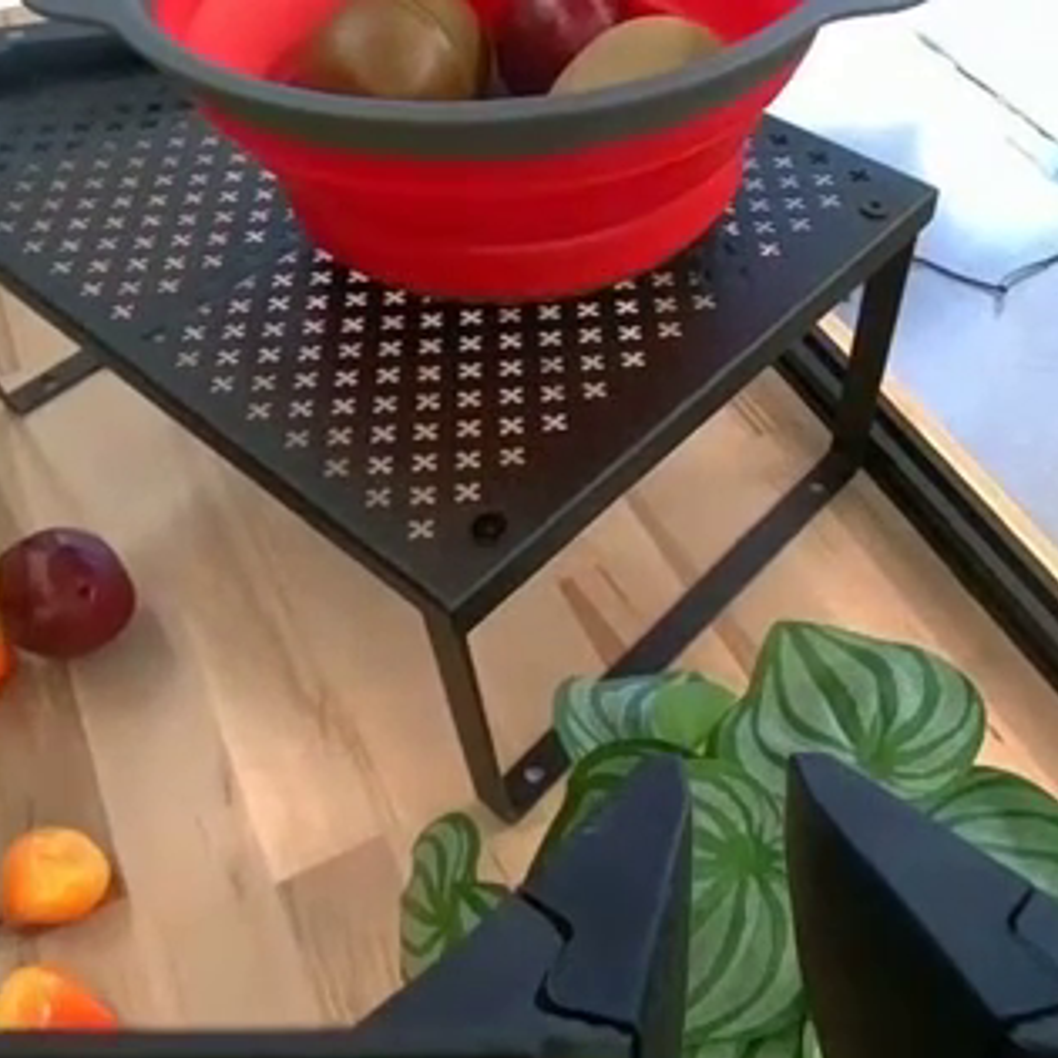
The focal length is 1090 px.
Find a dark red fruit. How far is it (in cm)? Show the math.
Pixel: (65, 589)
Endpoints: (42, 531), (82, 652)
Size in pixels = sqrt((82 - 42)^2 + (652 - 531)^2) = 127 px
Physical size ≈ 4.6 cm
Distance from the camera = focal length * physical size / size in pixels = 1090 * 4.6 / 127 = 39.5 cm
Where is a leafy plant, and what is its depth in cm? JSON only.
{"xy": [854, 700], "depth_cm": 23.9}
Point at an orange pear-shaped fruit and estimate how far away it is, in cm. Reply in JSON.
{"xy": [41, 1002], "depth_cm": 30.8}
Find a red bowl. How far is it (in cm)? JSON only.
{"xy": [512, 199], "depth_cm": 25.7}
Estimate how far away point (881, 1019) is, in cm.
7.6
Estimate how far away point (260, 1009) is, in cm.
33.4
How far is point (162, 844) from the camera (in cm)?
36.5
